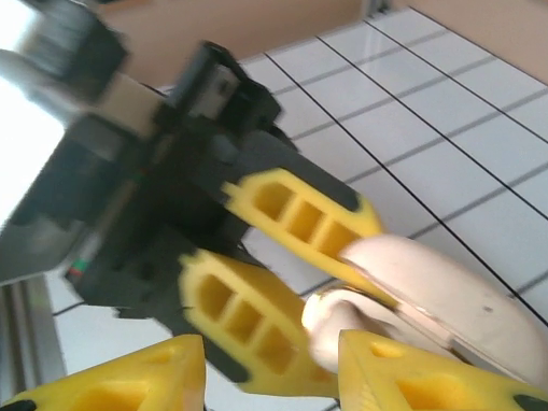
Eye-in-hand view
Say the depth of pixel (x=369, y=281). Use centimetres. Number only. 11.6
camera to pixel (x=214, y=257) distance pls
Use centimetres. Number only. 12.6
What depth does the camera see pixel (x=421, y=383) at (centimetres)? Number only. 7.1
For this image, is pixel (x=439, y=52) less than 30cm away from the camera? no
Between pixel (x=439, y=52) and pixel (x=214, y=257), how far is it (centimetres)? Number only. 67.6
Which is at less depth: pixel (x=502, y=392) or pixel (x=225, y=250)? pixel (x=502, y=392)
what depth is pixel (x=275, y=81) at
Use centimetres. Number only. 64.8
